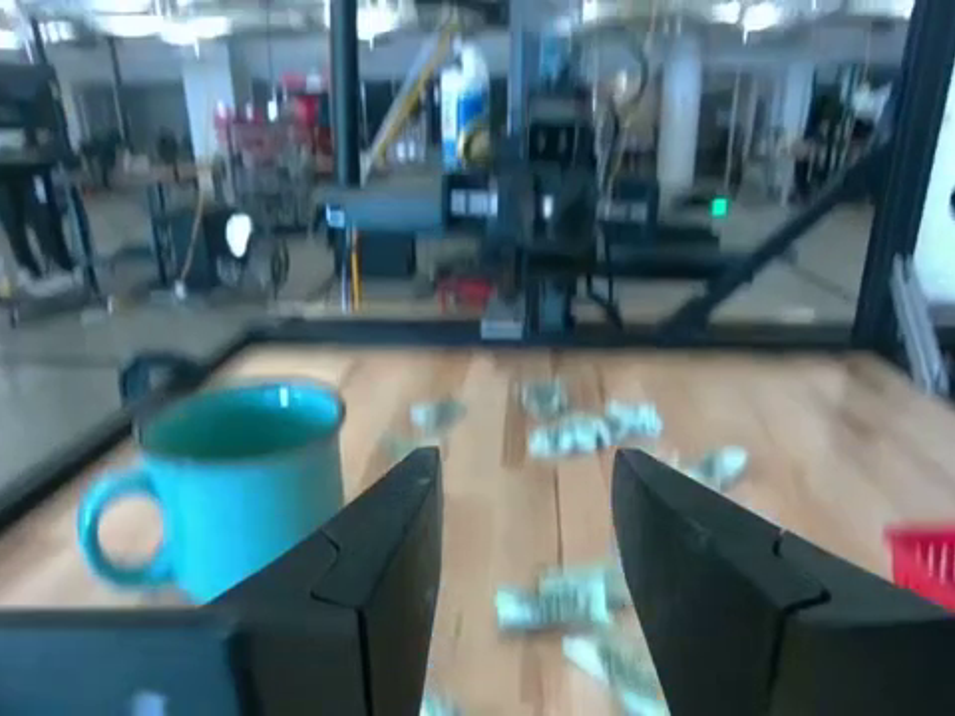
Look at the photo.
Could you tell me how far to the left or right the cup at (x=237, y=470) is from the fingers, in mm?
123 mm to the left
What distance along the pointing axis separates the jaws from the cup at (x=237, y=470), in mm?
176 mm
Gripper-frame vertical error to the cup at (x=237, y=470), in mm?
98 mm down
